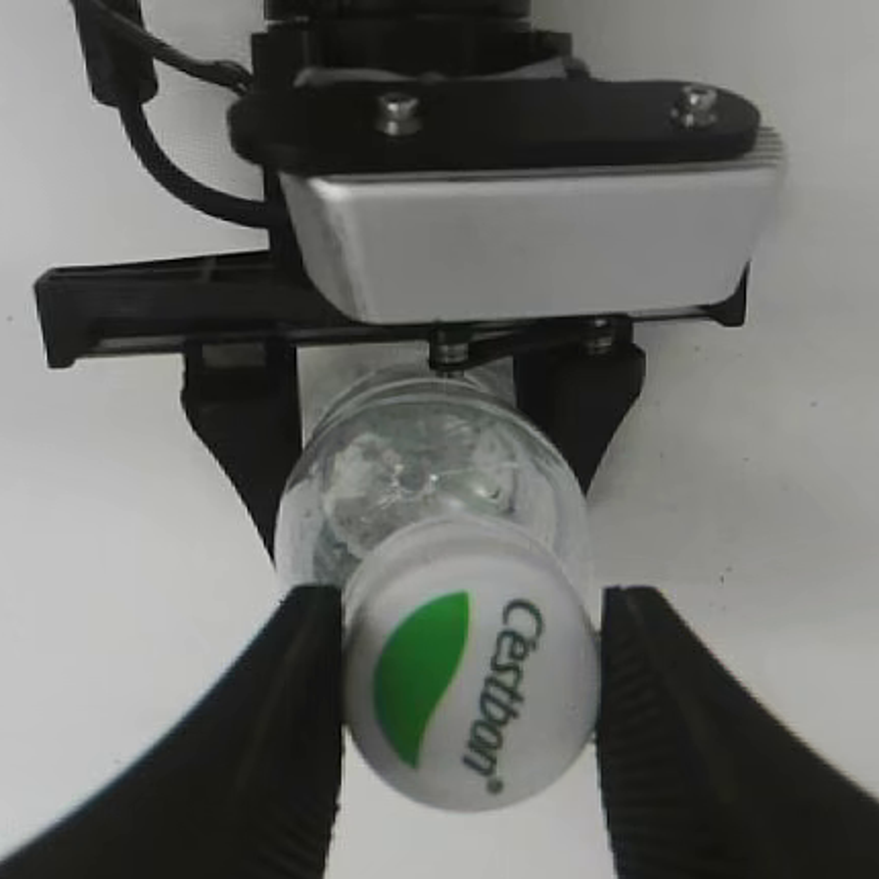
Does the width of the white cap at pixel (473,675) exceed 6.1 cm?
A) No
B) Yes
A

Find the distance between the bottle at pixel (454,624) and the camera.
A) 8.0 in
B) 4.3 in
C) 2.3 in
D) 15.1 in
B

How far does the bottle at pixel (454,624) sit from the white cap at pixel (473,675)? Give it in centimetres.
0.6 cm

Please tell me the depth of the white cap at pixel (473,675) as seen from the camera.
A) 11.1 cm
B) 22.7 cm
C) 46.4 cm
A

